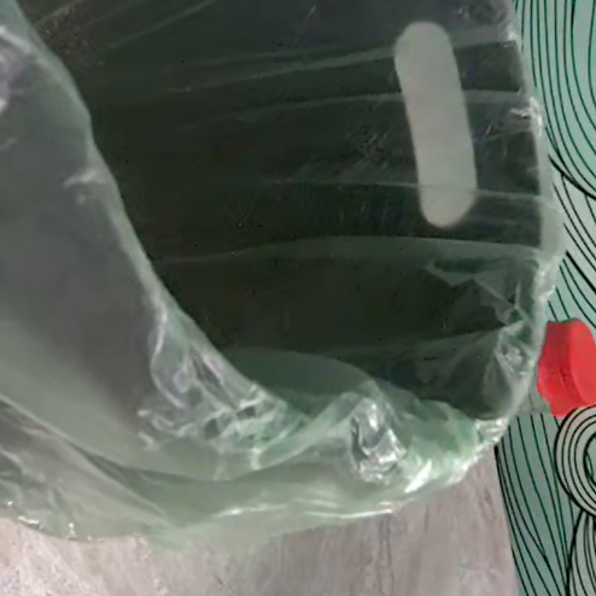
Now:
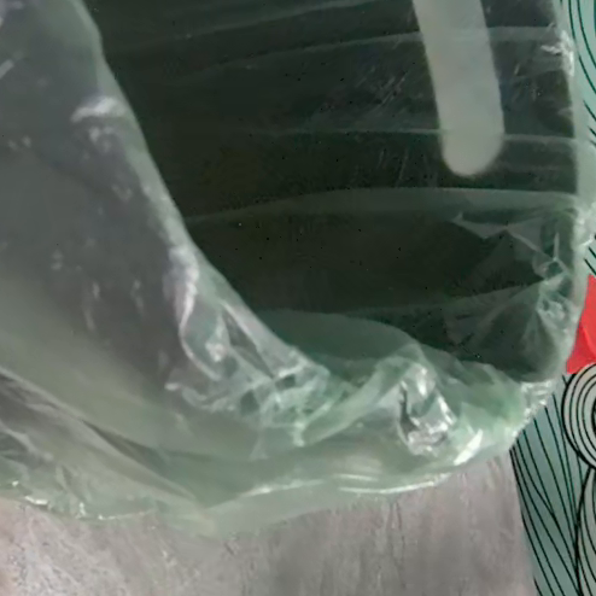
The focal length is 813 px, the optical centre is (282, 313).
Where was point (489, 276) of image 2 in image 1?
[456, 321]
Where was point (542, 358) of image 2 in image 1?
[497, 399]
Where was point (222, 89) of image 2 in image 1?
[218, 139]
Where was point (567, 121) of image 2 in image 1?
[534, 179]
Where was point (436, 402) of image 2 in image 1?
[385, 434]
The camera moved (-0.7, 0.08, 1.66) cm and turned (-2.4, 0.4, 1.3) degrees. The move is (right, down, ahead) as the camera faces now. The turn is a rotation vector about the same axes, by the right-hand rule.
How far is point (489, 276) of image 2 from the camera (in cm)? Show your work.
Match in image 1: (456, 321)
Lens distortion: small
With the camera's turn undone = (456, 321) rotated by (2.4, -0.4, -1.3) degrees = (450, 283)
Disparity in x = 450 - 489 = -39 px
Pixels from centre = 450 - 282 = 168 px
Depth = (focal length × move right - pixels from centre × move ahead) / disparity = (813 × (-0.7) - 168 × 1.66) / (-39) = (-569.1 - 278.88) / (-39) = -847.98 / (-39) = 21.7 cm
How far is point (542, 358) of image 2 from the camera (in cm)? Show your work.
Match in image 1: (497, 399)
Lens distortion: small, but non-square pixels can throw off triangulation
Depth ≈ 18.0 cm
